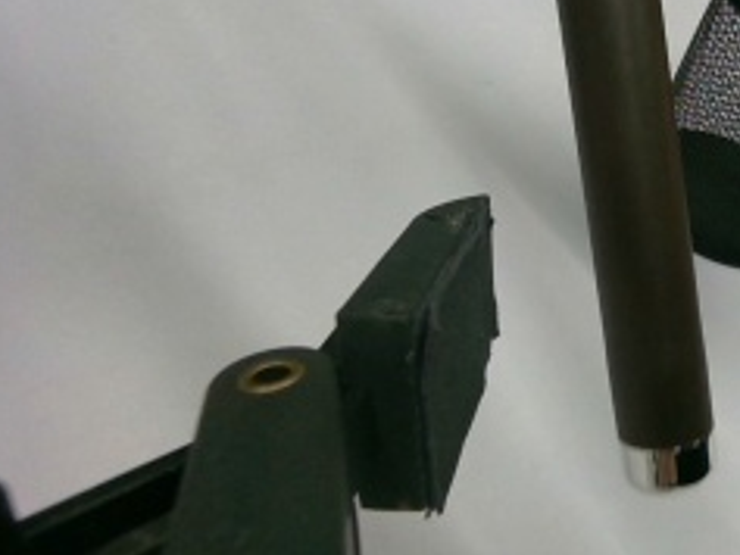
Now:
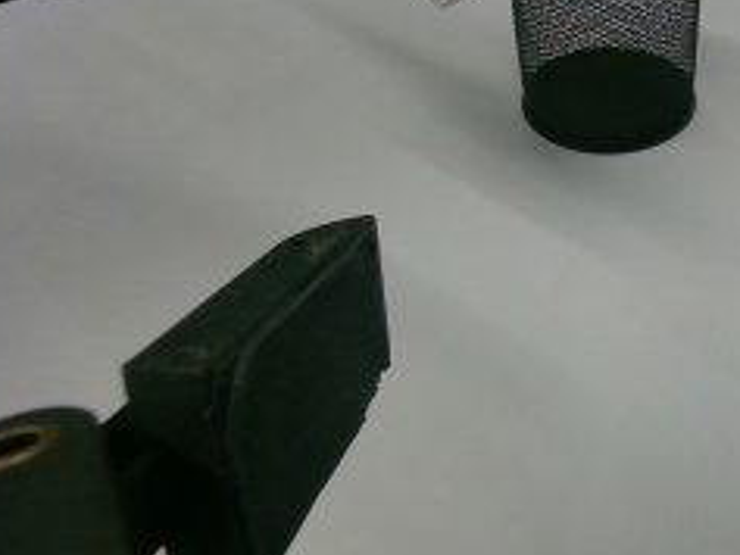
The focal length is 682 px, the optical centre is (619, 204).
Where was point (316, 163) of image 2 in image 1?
[388, 149]
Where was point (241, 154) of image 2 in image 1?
[308, 105]
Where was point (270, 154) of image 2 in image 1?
[339, 118]
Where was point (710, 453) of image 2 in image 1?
out of view
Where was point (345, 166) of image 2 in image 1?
[418, 165]
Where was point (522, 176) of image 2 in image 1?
hidden
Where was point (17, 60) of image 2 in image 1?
out of view
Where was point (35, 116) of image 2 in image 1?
out of view
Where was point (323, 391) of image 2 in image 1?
on the gripper
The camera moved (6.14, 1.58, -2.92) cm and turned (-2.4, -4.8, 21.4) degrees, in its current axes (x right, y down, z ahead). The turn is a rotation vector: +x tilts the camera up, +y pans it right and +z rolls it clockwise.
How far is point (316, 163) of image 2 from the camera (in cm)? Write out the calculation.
In image 1: (388, 149)
Lens distortion: small
Corrected for the turn = (388, 149) rotated by (2.4, 4.8, -21.4) degrees = (439, 198)
Disparity in x = 439 - 316 = 123 px
Pixels from centre = 439 - 619 = -180 px
Depth = (focal length * move right - pixels from centre * move ahead) / disparity = (682 * 6.14 - (-180) * (-2.92)) / 123 = (4187.48 - 525.6) / 123 = 3661.88 / 123 = 29.8 cm
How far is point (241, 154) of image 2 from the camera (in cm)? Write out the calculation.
In image 1: (308, 105)
Lens distortion: small
Corrected for the turn = (308, 105) rotated by (2.4, 4.8, -21.4) degrees = (353, 187)
Disparity in x = 353 - 241 = 112 px
Pixels from centre = 353 - 619 = -266 px
Depth = (focal length * move right - pixels from centre * move ahead) / disparity = (682 * 6.14 - (-266) * (-2.92)) / 112 = (4187.48 - 776.72) / 112 = 3410.76 / 112 = 30.5 cm
